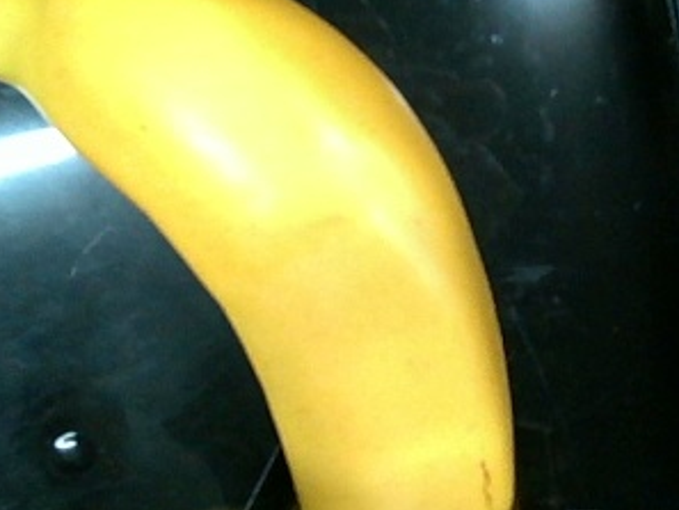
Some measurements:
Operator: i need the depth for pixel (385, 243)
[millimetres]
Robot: 114 mm
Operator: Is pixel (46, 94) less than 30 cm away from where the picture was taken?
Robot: yes
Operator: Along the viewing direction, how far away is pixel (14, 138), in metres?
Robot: 0.199 m
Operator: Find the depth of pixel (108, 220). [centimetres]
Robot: 20.1 cm
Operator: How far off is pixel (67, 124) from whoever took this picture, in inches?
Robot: 4.9 in
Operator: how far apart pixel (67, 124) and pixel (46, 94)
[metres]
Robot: 0.005 m
